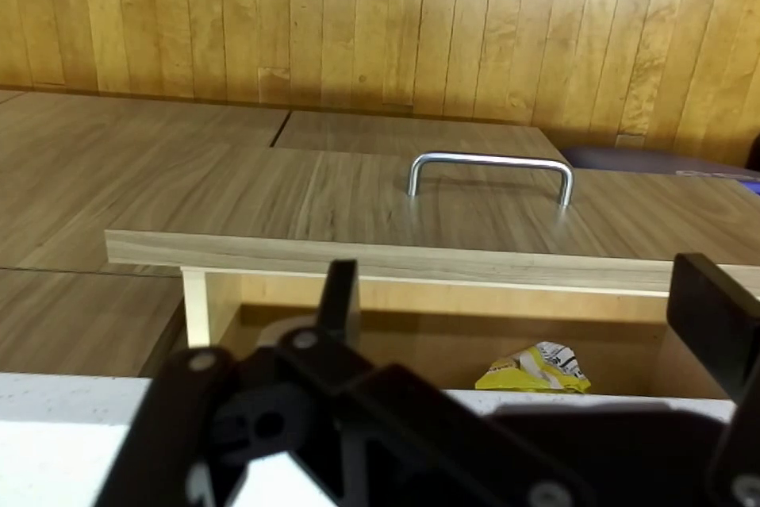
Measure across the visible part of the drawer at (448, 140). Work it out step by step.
True size ≈ 42.8 cm
Edge pixels: (283, 129), (555, 148)
Apparent size = √((555 − 283)² + (148 − 129)²) = 273 px
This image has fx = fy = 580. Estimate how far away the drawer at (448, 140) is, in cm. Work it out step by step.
Depth = focal length × true size ÷ apparent size = 580 × 42.8 ÷ 273 = 90.9 cm
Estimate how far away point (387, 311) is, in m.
0.446
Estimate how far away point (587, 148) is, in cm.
109.8
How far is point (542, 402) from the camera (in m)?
0.330
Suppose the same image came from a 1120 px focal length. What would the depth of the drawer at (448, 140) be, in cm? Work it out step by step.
Depth = focal length × true size ÷ apparent size = 1120 × 42.8 ÷ 273 = 175.6 cm
